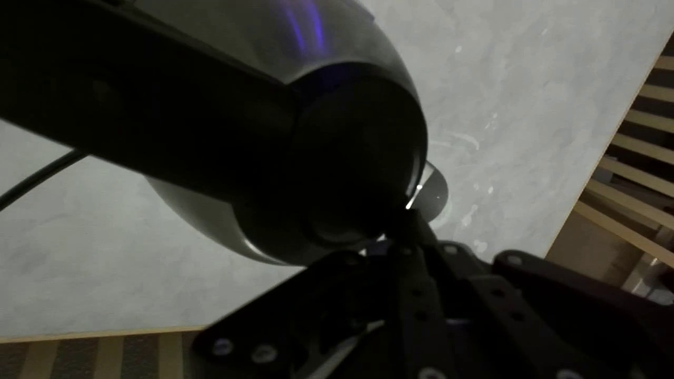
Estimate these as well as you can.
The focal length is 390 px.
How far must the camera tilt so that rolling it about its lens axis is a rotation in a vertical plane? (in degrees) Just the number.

53

